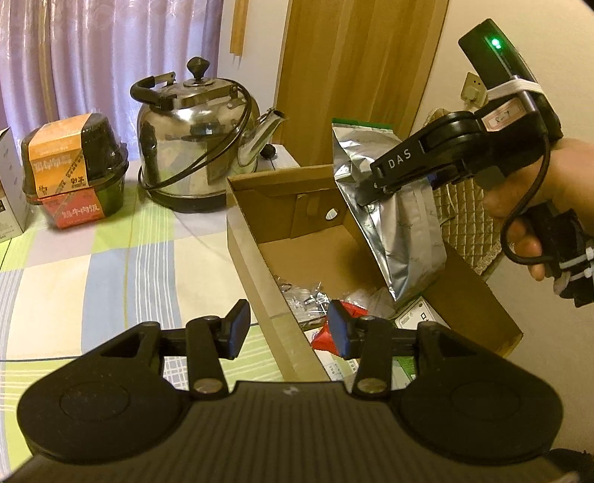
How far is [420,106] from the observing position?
30.64 inches

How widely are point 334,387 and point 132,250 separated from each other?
1.347 ft

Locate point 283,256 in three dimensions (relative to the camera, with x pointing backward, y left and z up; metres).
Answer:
(-0.420, 0.021, -0.022)

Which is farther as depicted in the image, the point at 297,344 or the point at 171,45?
the point at 171,45

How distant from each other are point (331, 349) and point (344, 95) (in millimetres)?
629

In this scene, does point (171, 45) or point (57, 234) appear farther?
point (171, 45)

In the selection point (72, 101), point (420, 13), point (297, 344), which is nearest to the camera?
point (297, 344)

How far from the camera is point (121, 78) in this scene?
0.982 meters

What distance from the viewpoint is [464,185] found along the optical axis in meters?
0.646

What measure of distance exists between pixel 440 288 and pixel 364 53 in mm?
602

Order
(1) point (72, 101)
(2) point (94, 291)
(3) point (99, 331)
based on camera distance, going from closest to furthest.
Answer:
(3) point (99, 331) → (2) point (94, 291) → (1) point (72, 101)

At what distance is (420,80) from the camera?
2.318 feet

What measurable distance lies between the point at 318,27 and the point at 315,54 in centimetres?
7.1

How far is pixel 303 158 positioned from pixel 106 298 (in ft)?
1.999

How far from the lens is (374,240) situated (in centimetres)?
24.7

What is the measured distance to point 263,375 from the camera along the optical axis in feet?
0.946

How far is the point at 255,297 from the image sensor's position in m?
0.307

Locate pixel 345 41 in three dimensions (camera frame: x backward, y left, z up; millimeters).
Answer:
(-545, -119, 481)

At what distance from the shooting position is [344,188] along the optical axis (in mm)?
256

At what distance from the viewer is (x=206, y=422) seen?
0.155 ft

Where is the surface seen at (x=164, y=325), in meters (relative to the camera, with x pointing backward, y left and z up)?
(-0.307, 0.163, -0.105)

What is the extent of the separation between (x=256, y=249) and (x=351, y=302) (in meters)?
0.168

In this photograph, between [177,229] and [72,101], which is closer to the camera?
[177,229]
